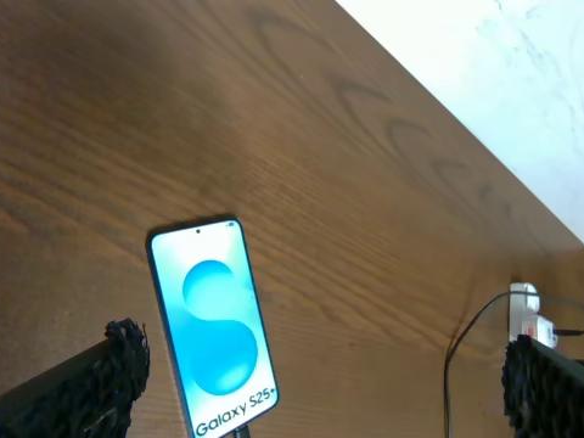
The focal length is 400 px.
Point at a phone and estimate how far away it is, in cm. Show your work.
Position in the image: (196, 250)
Edge pixels: (167, 337), (260, 316)
Apparent span = √((260 - 167)² + (337 - 316)²) = 95 px
Real span ≈ 7.3 cm
Distance from the camera = focal length · real span / apparent span = 400 · 7.3 / 95 = 30.7 cm
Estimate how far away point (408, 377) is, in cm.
45.1
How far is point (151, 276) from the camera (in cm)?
27.7
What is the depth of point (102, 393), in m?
0.084
